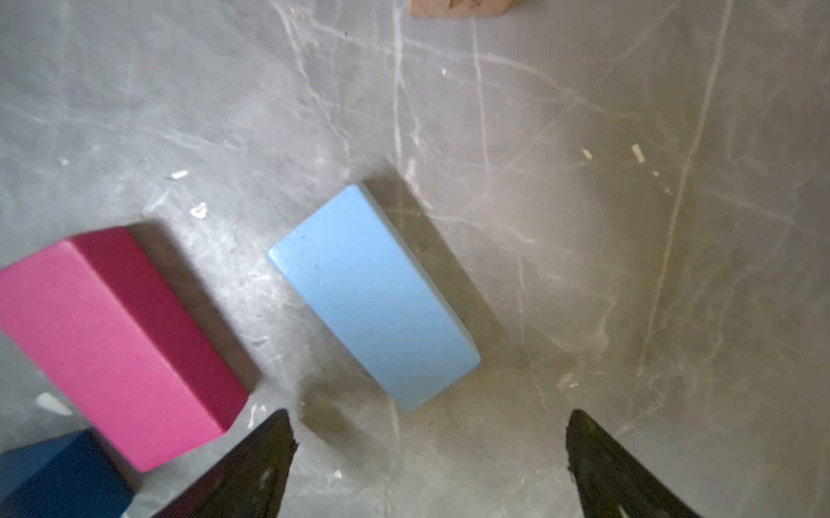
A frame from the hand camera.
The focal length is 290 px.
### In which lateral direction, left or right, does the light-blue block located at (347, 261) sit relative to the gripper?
Looks like left.

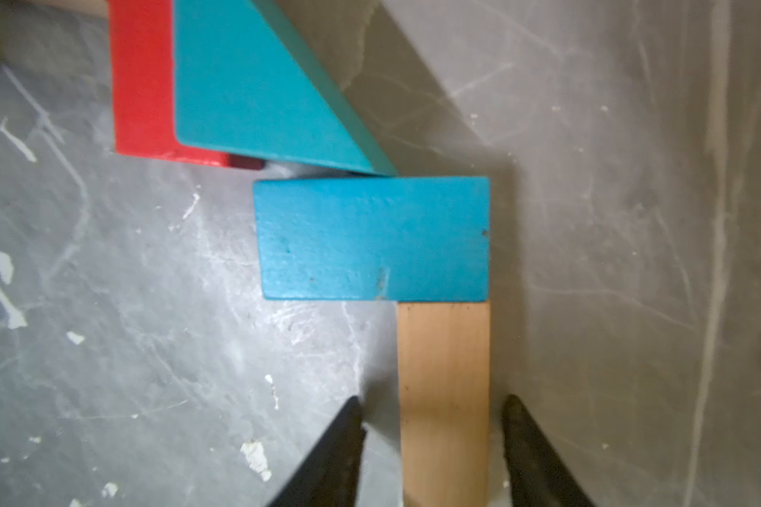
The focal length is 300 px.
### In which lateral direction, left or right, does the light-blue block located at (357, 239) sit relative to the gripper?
Looks like left.

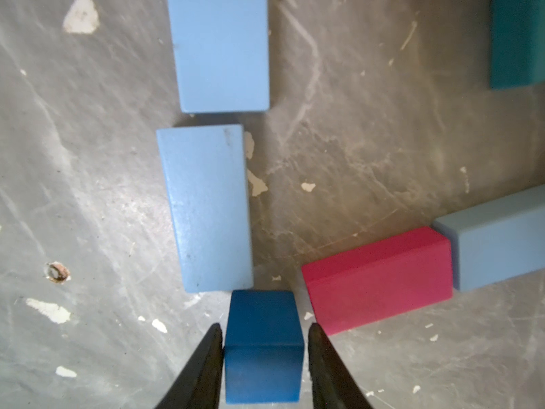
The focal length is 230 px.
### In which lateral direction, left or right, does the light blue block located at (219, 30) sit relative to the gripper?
Looks like left.

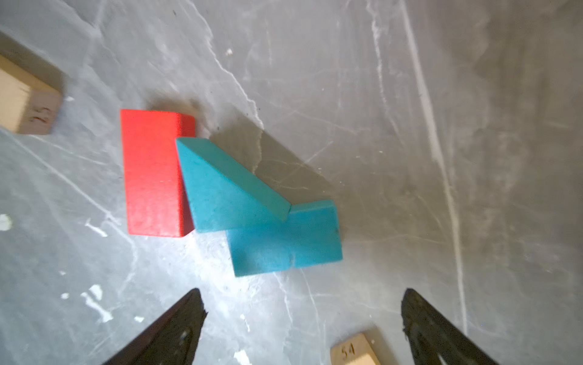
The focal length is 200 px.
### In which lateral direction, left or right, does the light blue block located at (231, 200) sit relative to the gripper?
Looks like left.

